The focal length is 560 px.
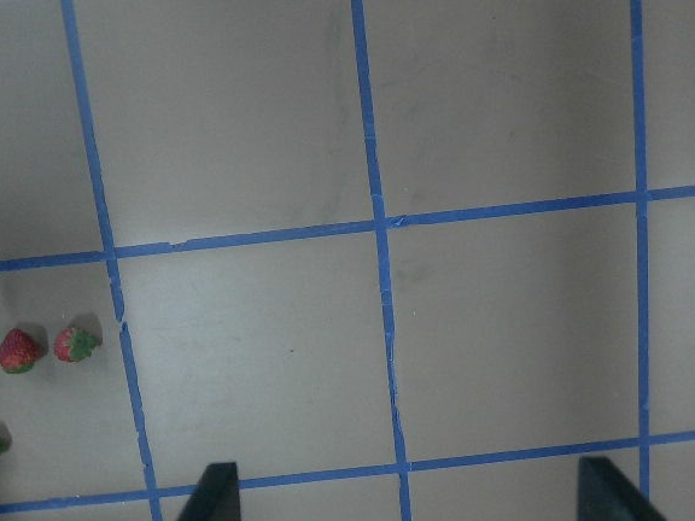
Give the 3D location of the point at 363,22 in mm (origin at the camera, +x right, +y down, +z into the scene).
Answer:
(14, -201, 477)

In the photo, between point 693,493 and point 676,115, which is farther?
point 693,493

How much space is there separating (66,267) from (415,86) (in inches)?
13.75

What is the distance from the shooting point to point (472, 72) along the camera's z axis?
483 millimetres

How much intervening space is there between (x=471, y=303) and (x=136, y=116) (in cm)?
33.9

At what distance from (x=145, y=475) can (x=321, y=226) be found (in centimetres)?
29.8

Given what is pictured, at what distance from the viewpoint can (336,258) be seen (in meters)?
0.510

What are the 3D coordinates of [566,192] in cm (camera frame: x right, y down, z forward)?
(19.7, -6.1, 49.9)

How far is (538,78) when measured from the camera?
1.586 ft

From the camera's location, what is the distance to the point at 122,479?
54.4cm

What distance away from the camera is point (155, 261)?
0.510 m

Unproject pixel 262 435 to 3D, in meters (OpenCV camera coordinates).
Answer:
(-0.082, 0.169, 0.537)

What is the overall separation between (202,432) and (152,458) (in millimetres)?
56

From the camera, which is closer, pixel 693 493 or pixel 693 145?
pixel 693 145

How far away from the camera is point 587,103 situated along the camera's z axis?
0.487 meters

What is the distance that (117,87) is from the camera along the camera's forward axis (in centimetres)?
48.6

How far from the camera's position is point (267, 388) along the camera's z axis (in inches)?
20.86

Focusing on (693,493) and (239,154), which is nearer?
(239,154)

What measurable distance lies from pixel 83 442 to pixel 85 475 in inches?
1.40

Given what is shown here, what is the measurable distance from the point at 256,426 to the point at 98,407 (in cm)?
15.0

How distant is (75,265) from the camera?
1.674ft
